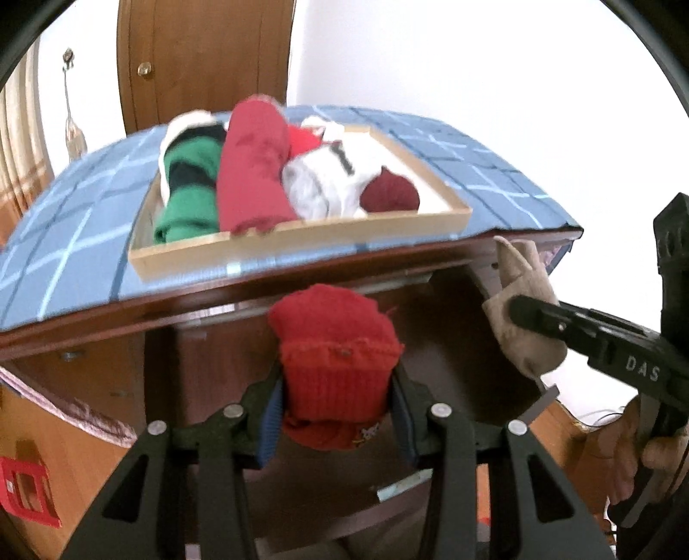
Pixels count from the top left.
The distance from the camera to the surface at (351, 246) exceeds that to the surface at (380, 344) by 11.5 cm.
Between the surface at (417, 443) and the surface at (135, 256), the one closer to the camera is the surface at (417, 443).
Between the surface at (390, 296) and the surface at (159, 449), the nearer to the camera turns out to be the surface at (159, 449).
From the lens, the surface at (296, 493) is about 20.9 cm away.
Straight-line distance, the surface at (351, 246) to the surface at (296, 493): 24.7 cm.
